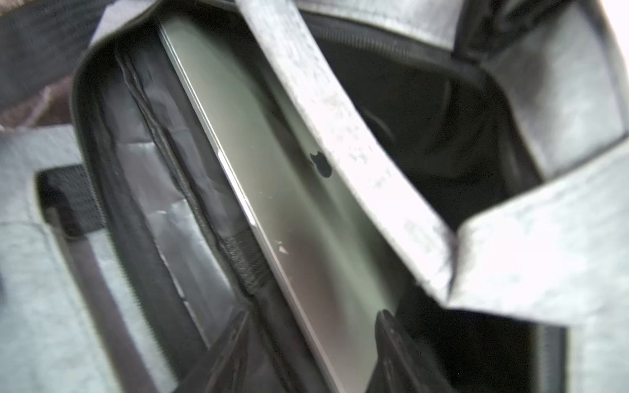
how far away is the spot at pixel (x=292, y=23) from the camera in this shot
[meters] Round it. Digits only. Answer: 0.10
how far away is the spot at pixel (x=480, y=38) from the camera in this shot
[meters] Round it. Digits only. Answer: 0.08
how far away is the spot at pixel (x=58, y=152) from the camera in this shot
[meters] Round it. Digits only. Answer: 0.10
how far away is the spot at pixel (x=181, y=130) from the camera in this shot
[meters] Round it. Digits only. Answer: 0.11
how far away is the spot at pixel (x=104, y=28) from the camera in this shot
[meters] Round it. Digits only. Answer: 0.10
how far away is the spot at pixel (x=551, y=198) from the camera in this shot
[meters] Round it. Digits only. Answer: 0.06
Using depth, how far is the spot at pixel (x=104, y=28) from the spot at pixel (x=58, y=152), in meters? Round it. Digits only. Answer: 0.06
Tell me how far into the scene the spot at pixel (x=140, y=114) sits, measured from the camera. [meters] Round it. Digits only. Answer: 0.11
